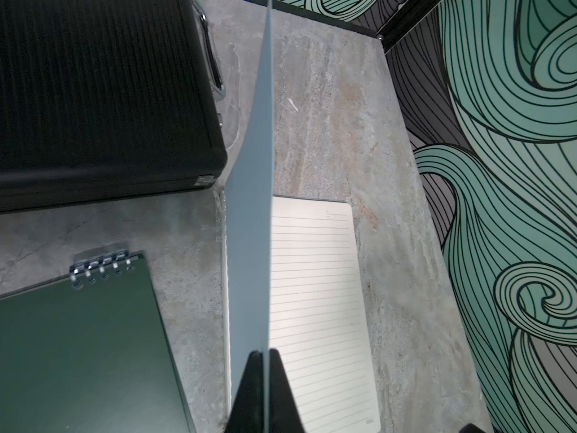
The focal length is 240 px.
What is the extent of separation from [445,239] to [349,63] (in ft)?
1.191

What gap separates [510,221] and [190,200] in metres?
0.497

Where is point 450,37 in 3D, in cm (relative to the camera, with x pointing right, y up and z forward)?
(28.5, 29.8, 47.0)

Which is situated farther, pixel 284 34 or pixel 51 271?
pixel 284 34

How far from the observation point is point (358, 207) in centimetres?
36.6

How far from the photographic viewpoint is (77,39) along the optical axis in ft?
0.538

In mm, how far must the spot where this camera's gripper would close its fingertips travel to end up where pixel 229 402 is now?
172

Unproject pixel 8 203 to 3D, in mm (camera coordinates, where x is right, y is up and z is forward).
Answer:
(-192, 9, 146)

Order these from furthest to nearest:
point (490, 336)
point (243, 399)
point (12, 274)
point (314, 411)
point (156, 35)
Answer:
point (490, 336) > point (314, 411) > point (156, 35) > point (12, 274) > point (243, 399)

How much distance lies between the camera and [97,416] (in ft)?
0.552

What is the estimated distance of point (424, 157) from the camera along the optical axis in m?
0.530

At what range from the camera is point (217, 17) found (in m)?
0.310

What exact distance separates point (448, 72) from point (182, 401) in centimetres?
61.4

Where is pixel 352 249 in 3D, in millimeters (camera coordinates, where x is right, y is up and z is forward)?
(84, -43, 339)

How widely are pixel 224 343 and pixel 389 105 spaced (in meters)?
0.462

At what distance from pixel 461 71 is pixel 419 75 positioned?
0.075 metres

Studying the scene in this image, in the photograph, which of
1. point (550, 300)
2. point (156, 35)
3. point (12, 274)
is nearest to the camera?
point (12, 274)

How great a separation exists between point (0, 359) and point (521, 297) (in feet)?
2.117

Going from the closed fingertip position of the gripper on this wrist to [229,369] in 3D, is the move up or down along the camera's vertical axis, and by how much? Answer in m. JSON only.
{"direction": "down", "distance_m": 0.085}

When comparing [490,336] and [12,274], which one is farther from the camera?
[490,336]

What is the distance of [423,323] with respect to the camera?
0.385 m

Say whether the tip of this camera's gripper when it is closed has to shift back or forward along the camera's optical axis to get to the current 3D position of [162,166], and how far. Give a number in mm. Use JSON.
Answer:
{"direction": "forward", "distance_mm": 84}

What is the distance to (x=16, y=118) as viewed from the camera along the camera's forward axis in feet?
0.446

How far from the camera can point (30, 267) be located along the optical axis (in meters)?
0.167

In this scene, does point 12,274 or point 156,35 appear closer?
point 12,274

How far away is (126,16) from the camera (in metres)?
0.186

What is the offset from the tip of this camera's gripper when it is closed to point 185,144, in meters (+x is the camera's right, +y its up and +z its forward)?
(-0.073, 0.106, 0.094)
